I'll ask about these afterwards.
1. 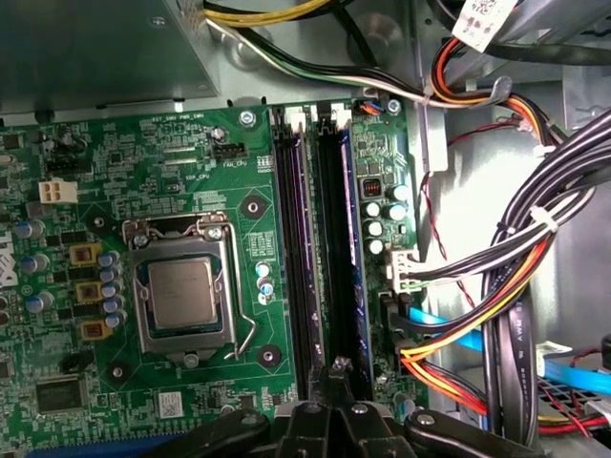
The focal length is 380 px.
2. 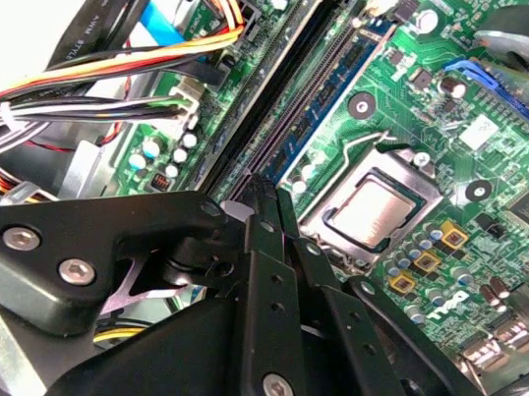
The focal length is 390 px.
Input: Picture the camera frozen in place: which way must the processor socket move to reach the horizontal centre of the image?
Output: left
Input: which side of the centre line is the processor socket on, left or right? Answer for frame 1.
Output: left
